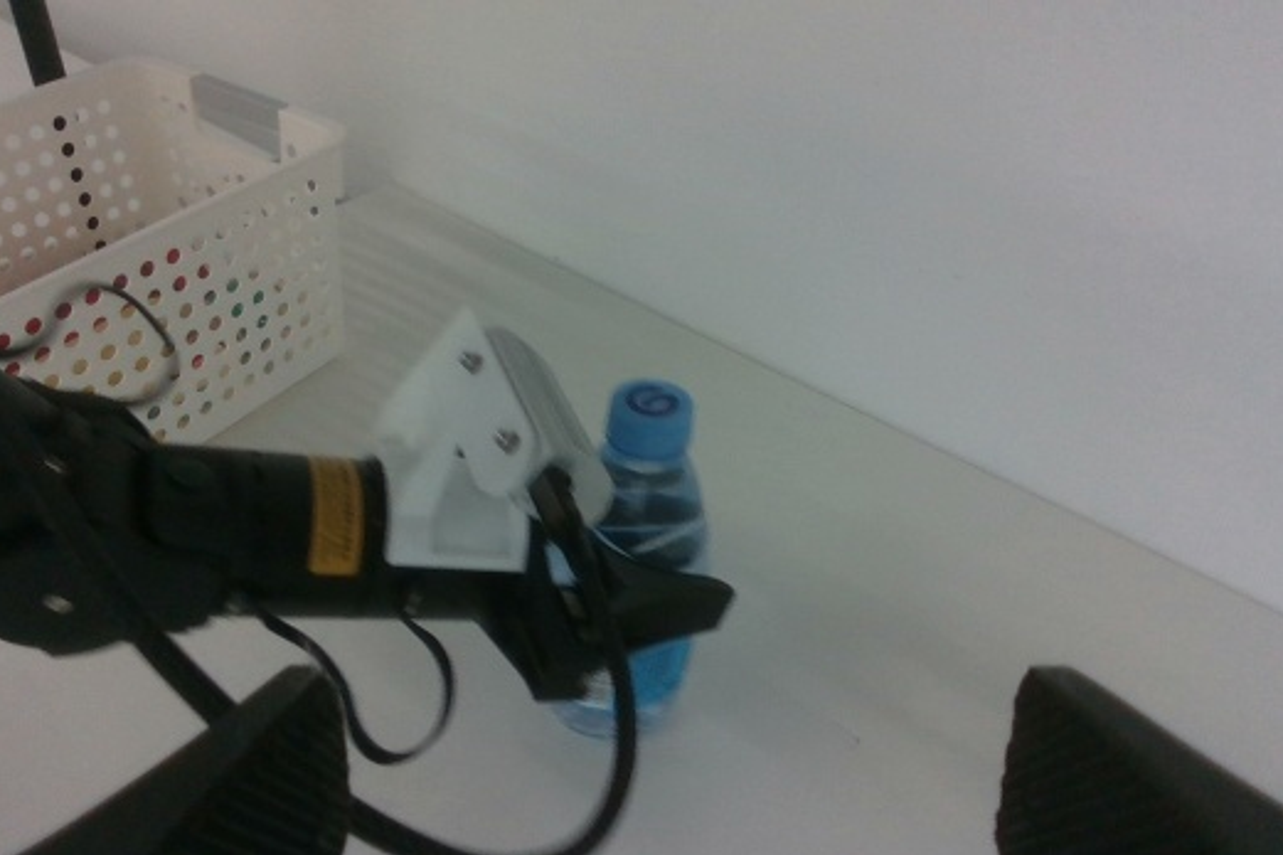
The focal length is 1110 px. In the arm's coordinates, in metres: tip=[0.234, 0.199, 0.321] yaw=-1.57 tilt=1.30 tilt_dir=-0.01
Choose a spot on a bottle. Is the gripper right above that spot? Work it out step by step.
Bottle: at (641, 528)
Spot straight below the gripper: below the picture
Gap right in the picture ≈ 0.005 m
Gap up in the picture ≈ 0.220 m
Picture right, in the arm's axes = (cos(yaw), sin(yaw)) = (cos(-1.57), sin(-1.57)) = (0.001, -1.000)
Picture up, in the arm's axes = (-sin(yaw), cos(yaw)) = (1.000, 0.001)
Move = gap right × picture right + gap up × picture up = 0.005 × (0.001, -1.000) + 0.220 × (1.000, 0.001) = (0.220, -0.005) m
Target = tip + move = (0.234, 0.199) + (0.220, -0.005) = (0.454, 0.194) m
Length of the move = √(0.220² + (-0.005)²) = 0.220 m
Lined up (within 0.02 m)? 0.220 ≥ 0.02, so no
